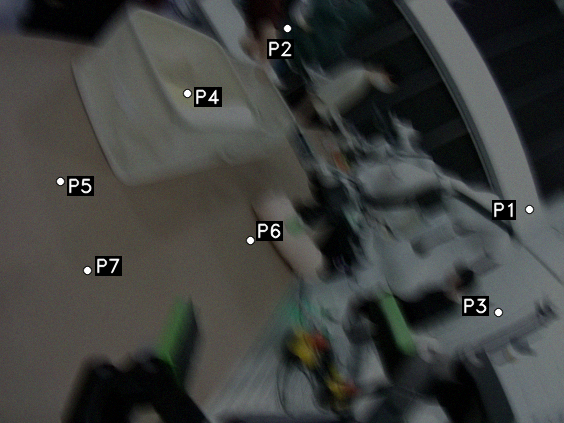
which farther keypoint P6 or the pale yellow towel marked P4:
Keypoint P6.
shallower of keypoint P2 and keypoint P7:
Keypoint P7.
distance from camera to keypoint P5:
30.9 cm.
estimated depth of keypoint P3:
284.8 cm.
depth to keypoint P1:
380.7 cm.
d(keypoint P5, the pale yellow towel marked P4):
28.9 cm.
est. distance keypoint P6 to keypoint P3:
347.4 cm.
